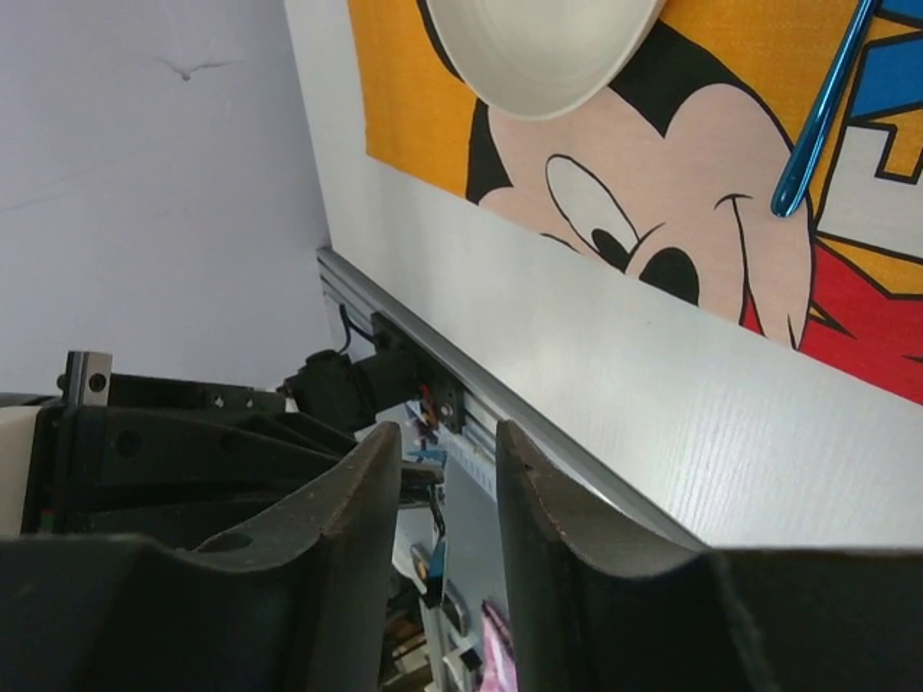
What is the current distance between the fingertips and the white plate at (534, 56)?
roughly 24.4 cm
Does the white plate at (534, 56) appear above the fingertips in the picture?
yes
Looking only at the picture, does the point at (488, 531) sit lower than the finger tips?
yes
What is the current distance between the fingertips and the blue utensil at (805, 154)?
roughly 17.6 cm
